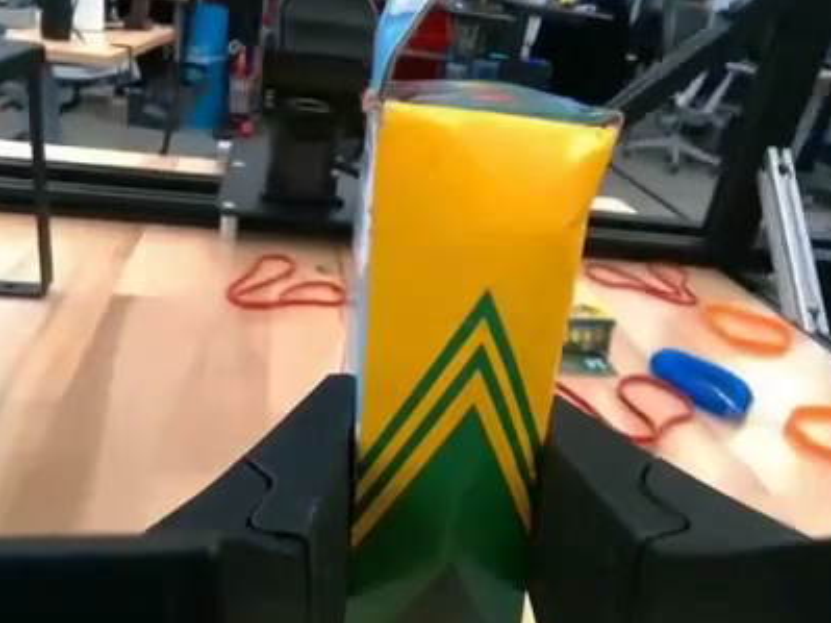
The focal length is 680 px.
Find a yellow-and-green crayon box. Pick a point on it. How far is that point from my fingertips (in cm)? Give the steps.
Where the fingertips would meet: pixel (430, 411), depth ≈ 11.0 cm
Yellow-and-green crayon box: pixel (490, 151), depth ≈ 7.1 cm
Forward = object depth − fingertip depth = 7.1 − 11.0 = -3.9 cm
Right of the fingertips ≈ 0.3 cm
Down from the fingertips ≈ -3.4 cm
Distance = √(forward² + right² + down²) = √((-3.9)² + 0.3² + (-3.4)²) = 5.2 cm
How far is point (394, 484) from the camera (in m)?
0.080
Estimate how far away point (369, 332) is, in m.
0.077
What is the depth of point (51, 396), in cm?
30.4
